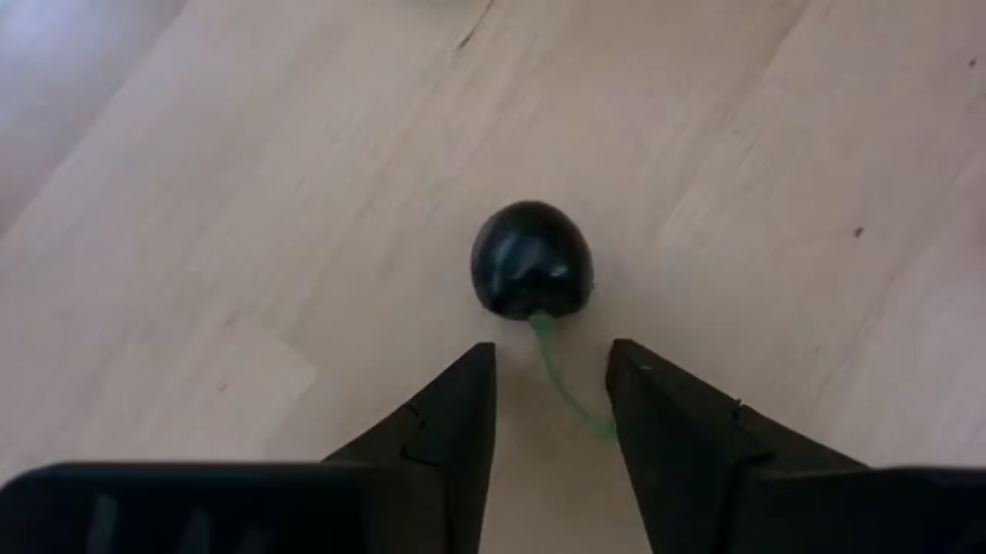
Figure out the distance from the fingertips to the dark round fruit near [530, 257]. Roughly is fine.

3cm

